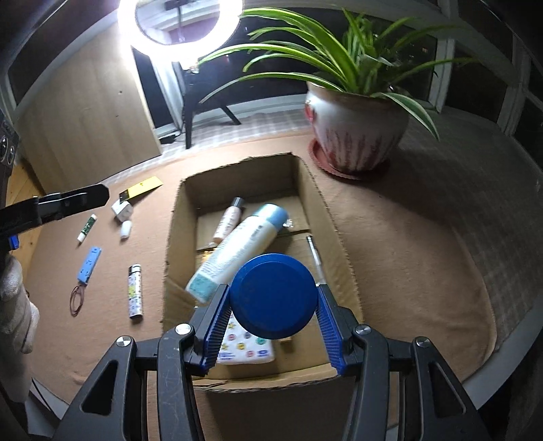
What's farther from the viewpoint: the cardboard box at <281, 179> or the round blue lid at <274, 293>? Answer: the cardboard box
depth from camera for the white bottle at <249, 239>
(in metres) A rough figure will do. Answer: ~0.22 m
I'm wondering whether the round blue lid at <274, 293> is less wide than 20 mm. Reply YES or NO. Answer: NO
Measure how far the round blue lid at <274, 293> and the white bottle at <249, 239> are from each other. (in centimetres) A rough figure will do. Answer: ~12 cm
